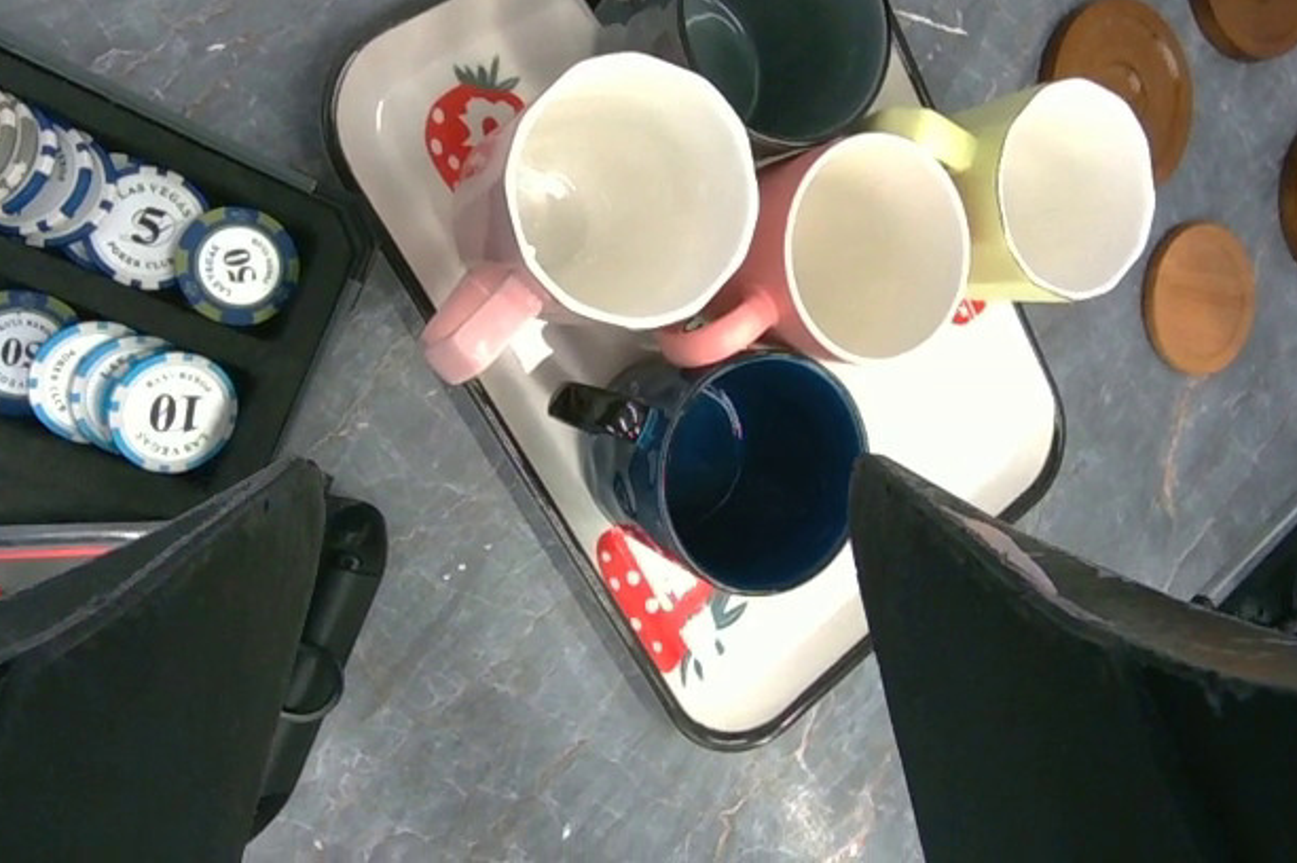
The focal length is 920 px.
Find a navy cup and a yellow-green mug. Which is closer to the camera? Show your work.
Navy cup: at (724, 449), depth ≈ 41.2 cm
Yellow-green mug: at (1042, 153), depth ≈ 37.0 cm
Depths: 37.0 < 41.2
Closer: yellow-green mug
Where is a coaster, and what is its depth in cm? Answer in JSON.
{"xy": [1116, 47], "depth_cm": 50.0}
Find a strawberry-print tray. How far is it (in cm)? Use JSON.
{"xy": [743, 660], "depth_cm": 42.9}
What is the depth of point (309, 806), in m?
0.36
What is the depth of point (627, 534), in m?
0.40
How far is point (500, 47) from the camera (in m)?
0.37
